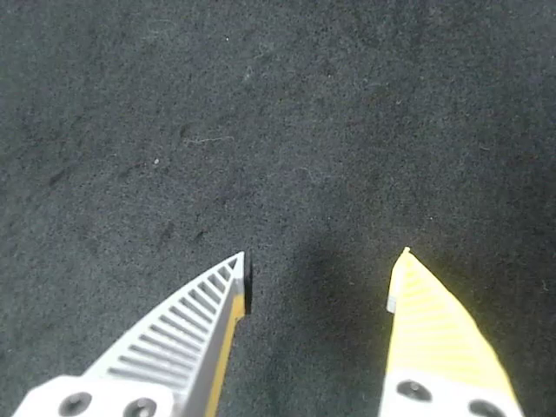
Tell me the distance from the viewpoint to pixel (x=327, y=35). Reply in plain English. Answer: Seen from the camera, pixel (x=327, y=35) lies at a depth of 0.165 metres.
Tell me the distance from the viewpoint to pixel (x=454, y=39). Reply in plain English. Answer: Seen from the camera, pixel (x=454, y=39) lies at a depth of 0.160 metres.
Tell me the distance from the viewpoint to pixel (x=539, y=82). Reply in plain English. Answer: Seen from the camera, pixel (x=539, y=82) lies at a depth of 0.154 metres.
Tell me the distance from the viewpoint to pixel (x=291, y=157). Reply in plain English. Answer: Seen from the camera, pixel (x=291, y=157) lies at a depth of 0.160 metres.
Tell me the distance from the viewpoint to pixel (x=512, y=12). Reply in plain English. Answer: Seen from the camera, pixel (x=512, y=12) lies at a depth of 0.159 metres.
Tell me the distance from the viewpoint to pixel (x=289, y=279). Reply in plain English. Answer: Seen from the camera, pixel (x=289, y=279) lies at a depth of 0.154 metres.
